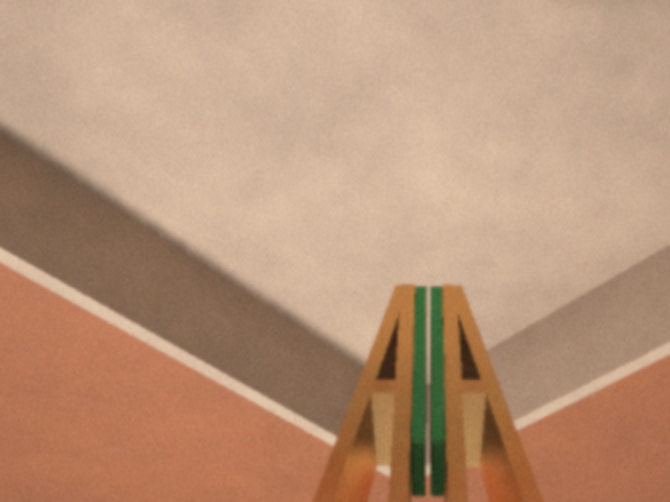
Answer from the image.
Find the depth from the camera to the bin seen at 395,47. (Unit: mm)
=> 245 millimeters
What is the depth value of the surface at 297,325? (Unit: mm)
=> 354 millimeters
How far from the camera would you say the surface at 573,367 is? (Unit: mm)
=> 300 millimeters
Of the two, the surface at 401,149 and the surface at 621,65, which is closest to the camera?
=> the surface at 621,65
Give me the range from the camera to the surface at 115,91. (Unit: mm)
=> 272 millimeters
